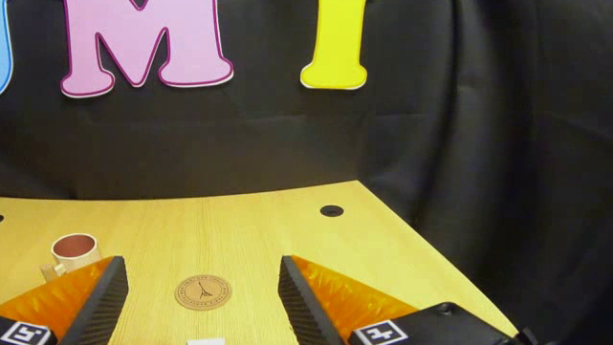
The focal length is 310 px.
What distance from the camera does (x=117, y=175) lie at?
0.62 m

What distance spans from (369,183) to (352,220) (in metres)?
0.23

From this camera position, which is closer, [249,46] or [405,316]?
[405,316]

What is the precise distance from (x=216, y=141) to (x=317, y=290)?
23.00 inches

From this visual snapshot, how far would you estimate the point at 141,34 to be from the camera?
1.500 feet

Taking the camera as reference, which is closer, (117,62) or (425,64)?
(117,62)

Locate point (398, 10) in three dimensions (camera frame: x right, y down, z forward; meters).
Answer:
(0.261, -0.419, 0.642)

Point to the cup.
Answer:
(73,251)

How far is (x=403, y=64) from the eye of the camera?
2.341 feet

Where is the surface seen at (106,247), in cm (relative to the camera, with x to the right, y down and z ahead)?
(-37.9, 18.8, 50.6)

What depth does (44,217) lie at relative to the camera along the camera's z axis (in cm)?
52.7

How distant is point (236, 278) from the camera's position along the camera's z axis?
1.607ft

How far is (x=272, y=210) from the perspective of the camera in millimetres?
713

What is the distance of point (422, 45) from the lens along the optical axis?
709 mm

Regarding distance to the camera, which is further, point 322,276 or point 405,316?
point 322,276

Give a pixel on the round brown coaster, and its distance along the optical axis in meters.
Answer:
(203, 291), 0.447 meters

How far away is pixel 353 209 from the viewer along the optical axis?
0.72m

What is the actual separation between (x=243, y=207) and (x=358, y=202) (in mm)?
279

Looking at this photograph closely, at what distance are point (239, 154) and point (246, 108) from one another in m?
0.13
